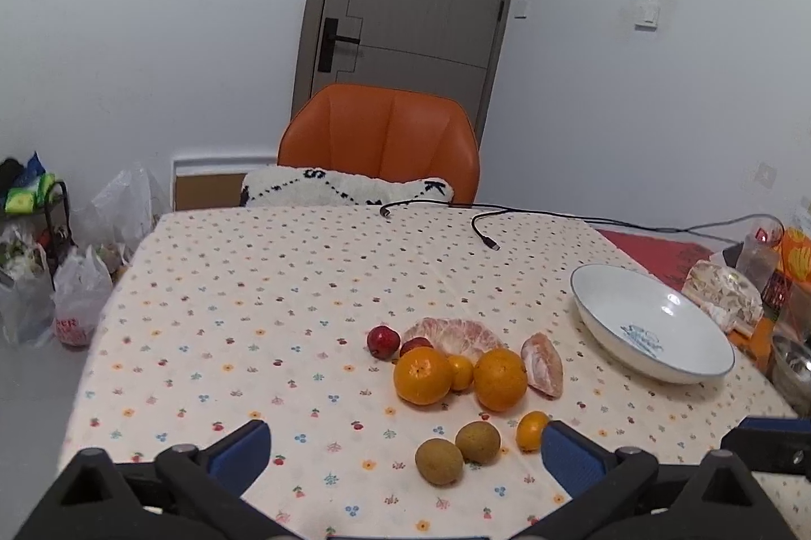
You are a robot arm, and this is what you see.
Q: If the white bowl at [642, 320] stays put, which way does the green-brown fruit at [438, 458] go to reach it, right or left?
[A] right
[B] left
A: A
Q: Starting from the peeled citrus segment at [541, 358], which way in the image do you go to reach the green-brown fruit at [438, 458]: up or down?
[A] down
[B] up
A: A
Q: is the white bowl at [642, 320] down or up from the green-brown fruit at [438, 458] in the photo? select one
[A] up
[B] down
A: A
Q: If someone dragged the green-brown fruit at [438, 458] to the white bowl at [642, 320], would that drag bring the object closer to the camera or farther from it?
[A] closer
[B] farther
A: B
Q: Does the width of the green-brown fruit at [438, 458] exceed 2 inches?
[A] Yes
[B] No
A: B
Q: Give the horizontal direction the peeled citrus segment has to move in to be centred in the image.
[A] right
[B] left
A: B
